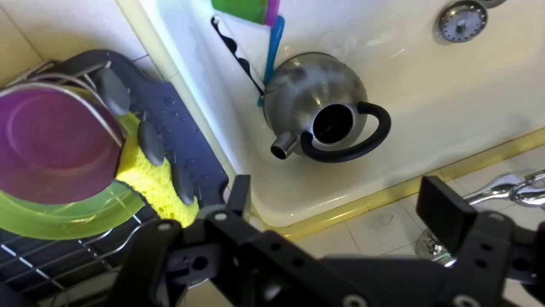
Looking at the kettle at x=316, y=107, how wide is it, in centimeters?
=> I'd estimate 21.2 cm.
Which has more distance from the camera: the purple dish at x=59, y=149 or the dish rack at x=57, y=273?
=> The dish rack is the farther one.
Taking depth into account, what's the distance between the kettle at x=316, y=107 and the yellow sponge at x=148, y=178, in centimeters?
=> About 31.4 cm, straight-line.
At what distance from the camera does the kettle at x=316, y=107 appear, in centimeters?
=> Around 51.5 cm.
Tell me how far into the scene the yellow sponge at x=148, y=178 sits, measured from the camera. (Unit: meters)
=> I'd estimate 0.280 m.
